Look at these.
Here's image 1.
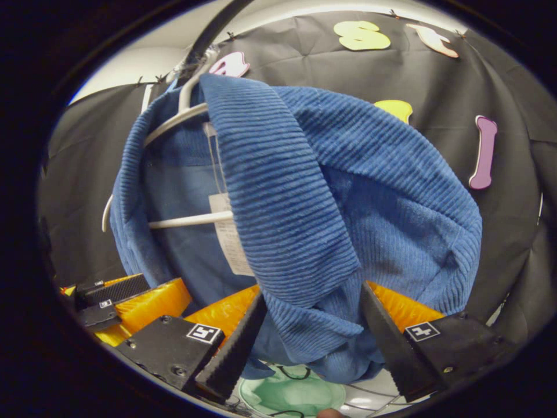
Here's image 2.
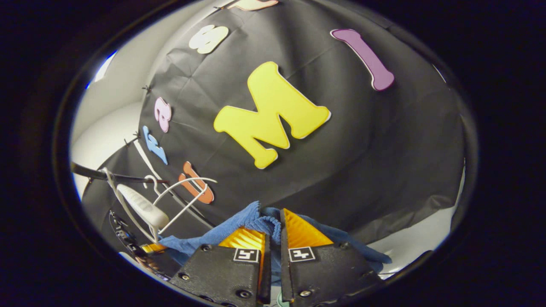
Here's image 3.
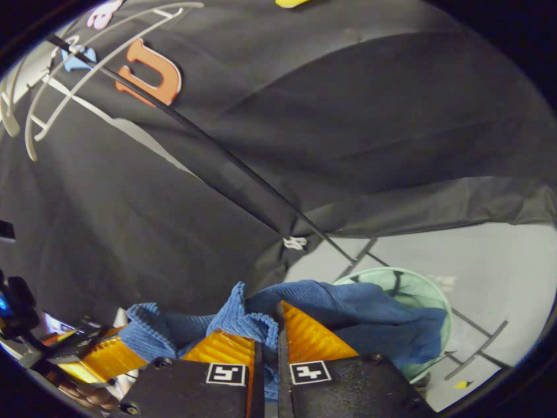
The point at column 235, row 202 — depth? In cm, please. 124.0
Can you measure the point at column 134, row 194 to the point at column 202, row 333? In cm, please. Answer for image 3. 95.0
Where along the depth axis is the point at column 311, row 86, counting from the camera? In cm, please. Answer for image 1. 43.7
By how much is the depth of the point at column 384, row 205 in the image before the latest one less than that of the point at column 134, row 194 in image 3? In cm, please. 32.1
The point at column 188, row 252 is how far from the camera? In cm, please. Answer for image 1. 16.3
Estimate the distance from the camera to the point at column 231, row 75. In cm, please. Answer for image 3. 45.1
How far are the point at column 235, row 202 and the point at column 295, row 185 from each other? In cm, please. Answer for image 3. 50.2
